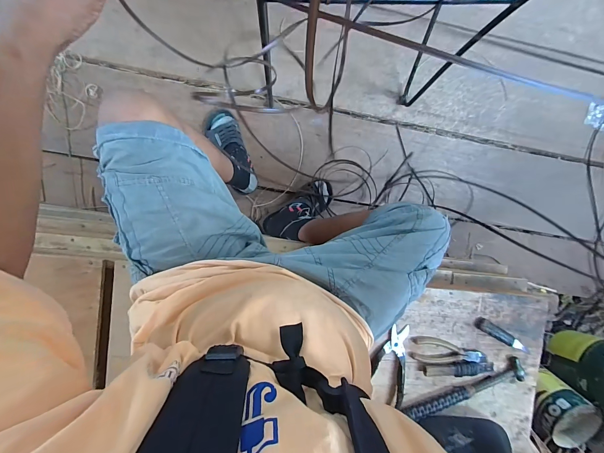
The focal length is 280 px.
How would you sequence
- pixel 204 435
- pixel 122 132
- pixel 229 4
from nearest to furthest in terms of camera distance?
1. pixel 204 435
2. pixel 122 132
3. pixel 229 4

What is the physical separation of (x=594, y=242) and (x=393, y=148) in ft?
2.788

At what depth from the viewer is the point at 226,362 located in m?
0.248

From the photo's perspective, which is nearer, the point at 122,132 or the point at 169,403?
the point at 169,403

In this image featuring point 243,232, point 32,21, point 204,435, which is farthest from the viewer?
point 243,232

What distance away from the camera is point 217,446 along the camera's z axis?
0.172 metres

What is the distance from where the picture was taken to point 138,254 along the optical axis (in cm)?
40.9

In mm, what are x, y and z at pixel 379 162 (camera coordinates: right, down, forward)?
(243, -203, 893)

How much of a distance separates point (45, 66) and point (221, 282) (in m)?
0.279

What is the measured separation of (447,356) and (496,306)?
0.160 meters

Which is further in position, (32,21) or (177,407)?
(32,21)

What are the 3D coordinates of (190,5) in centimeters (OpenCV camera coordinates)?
(-31.4, -61.8, 79.5)

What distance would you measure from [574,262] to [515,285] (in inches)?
21.36

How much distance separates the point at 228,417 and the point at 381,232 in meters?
0.411

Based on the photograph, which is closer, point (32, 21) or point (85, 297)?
point (32, 21)

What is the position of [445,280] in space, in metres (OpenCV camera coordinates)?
(0.349, 0.131, 0.690)

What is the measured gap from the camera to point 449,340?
0.635m

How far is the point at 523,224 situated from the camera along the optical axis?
1.004 m

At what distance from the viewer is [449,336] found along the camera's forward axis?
63.6cm

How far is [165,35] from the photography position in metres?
0.814

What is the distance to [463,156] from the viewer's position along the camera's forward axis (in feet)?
3.074

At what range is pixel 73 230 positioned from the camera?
2.018 feet

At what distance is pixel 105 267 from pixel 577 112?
1.441 m
